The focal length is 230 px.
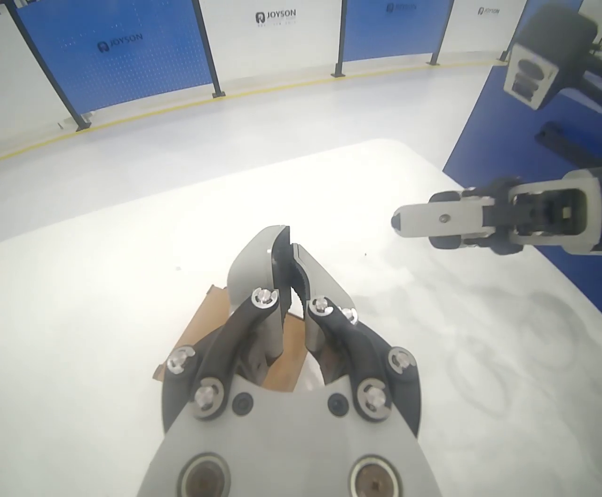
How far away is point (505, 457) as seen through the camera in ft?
0.551

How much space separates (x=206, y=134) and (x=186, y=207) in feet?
6.398

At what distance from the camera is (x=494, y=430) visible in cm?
18.1

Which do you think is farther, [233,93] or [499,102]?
[233,93]

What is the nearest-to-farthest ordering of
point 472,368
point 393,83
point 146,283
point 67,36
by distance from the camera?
1. point 472,368
2. point 146,283
3. point 67,36
4. point 393,83

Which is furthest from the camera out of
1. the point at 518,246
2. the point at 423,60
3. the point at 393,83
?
the point at 423,60

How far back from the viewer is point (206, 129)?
203.1 centimetres

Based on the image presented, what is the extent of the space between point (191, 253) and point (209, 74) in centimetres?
278.0

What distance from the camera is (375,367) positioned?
6.6 centimetres

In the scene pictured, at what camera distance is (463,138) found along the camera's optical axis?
432 millimetres

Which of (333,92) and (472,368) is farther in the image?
(333,92)

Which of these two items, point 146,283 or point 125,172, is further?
point 125,172

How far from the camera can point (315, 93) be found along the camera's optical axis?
2.398m

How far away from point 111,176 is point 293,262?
7.065 feet

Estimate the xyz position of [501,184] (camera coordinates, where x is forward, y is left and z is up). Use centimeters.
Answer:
(12.8, -12.5, 3.8)

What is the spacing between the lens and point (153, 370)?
0.750 ft

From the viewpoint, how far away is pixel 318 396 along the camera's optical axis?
2.29 inches

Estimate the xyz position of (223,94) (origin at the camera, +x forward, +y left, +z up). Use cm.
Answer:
(244.1, 76.8, 170.6)

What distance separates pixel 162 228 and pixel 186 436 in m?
0.360

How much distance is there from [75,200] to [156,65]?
1.557 metres

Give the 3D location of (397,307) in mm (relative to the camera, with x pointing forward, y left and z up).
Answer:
(258, -121, -68)

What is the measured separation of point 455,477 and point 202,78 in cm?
309.4

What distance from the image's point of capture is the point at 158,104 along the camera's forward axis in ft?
7.684
